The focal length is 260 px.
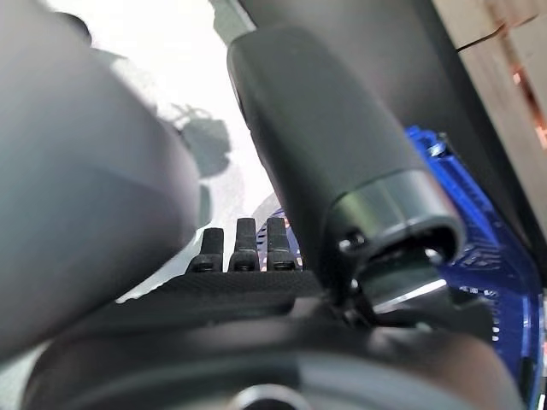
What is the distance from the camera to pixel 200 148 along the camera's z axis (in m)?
0.504

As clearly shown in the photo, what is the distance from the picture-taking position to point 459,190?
0.364m

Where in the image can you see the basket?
(479, 257)
